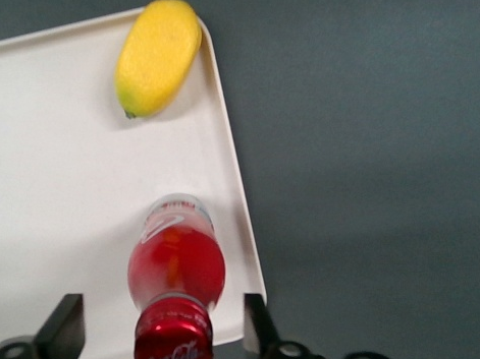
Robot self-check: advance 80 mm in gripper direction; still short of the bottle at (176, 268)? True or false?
false
